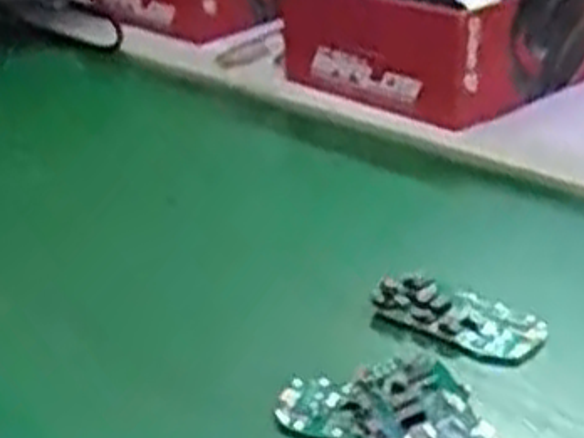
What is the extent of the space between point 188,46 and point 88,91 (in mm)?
101

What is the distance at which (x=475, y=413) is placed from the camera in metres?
0.55

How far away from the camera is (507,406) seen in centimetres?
56.4

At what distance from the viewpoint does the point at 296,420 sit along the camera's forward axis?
57.0 centimetres

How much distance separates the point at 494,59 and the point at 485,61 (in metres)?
0.01

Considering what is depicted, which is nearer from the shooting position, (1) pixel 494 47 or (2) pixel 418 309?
(2) pixel 418 309

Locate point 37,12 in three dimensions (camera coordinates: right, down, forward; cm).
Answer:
(-23.7, -19.2, 109.3)

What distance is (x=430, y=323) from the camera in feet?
2.10

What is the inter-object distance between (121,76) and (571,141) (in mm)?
430

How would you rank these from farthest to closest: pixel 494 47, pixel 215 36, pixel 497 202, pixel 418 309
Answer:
pixel 215 36
pixel 494 47
pixel 497 202
pixel 418 309

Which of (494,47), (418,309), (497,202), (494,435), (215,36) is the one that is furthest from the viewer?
(215,36)

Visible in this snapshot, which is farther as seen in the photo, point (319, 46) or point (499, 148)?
point (319, 46)

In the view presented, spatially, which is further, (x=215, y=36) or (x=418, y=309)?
(x=215, y=36)

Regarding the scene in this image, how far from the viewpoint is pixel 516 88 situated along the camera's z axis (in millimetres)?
902

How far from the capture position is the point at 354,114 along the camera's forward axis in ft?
3.02

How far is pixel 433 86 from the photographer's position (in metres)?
0.88

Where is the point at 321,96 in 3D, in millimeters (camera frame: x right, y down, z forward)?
(23, -98, 950)

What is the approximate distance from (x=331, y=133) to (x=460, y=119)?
10.4cm

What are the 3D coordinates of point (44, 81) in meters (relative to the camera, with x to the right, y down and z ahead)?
(-0.227, -0.126, 1.077)

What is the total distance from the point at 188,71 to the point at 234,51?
0.146 feet

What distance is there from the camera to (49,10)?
1118 millimetres

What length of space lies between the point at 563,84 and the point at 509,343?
1.193ft

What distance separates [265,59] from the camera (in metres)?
1.02
